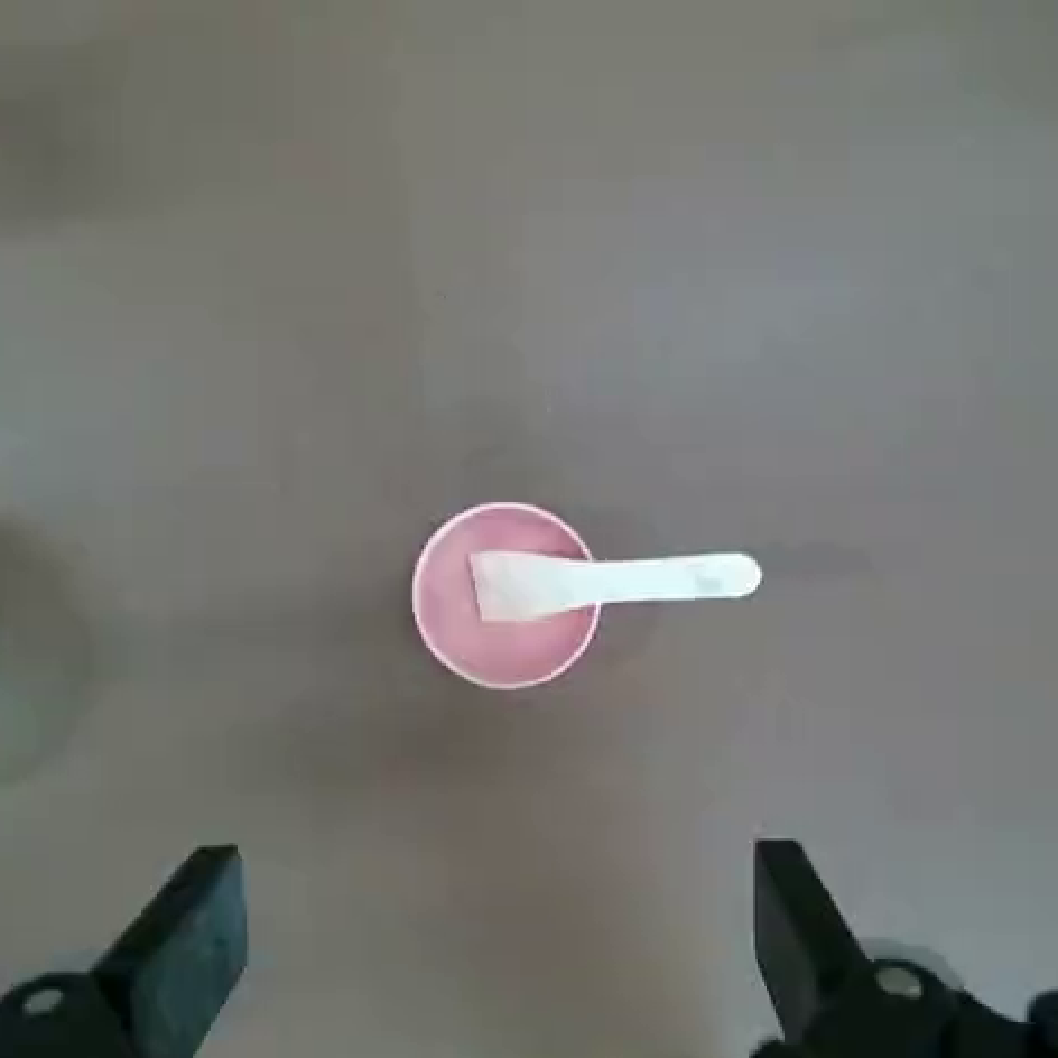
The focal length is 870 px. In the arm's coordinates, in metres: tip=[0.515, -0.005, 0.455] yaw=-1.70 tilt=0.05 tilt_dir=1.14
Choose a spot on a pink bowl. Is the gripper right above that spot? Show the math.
Pink bowl: pixel (494, 655)
Going straight down, the gripper lands at: (575, 564)
Gap right in the picture ≈ -0.055 m
Gap up in the picture ≈ -0.064 m
Picture right, in the arm's axes = (cos(yaw), sin(yaw)) = (cos(-1.70), sin(-1.70)) = (-0.129, -0.992)
Picture up, in the arm's axes = (-sin(yaw), cos(yaw)) = (0.992, -0.129)
Move = gap right × picture right + gap up × picture up = -0.055 × (-0.129, -0.992) + (-0.064) × (0.992, -0.129) = (-0.056, 0.063) m
Goal = tip + move = (0.515, -0.005) + (-0.056, 0.063) = (0.459, 0.058) m
Length of the move = √((-0.056)² + 0.063²) = 0.084 m
Lined up (within 0.02 m)? 0.084 ≥ 0.02, so no
